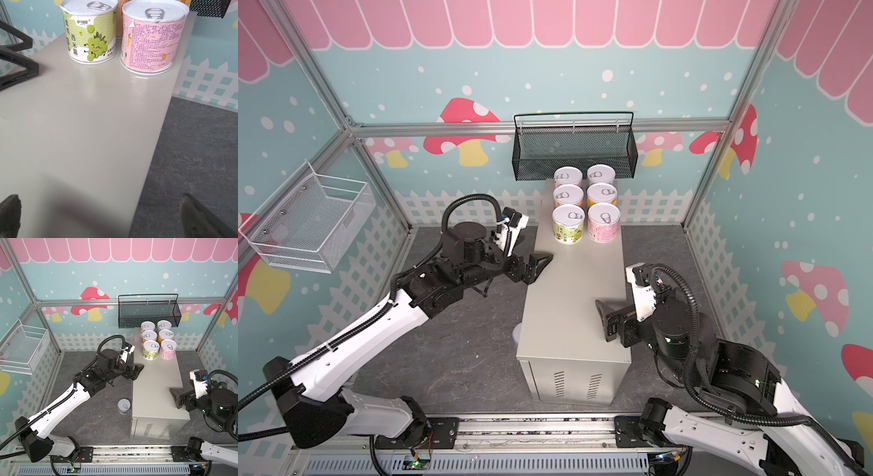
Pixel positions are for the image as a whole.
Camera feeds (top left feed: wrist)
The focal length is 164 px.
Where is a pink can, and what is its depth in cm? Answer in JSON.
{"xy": [152, 36], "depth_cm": 17.8}
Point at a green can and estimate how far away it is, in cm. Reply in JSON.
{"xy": [89, 28], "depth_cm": 19.9}
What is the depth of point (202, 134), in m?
0.563
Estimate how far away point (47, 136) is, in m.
0.156
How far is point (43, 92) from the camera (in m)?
0.197
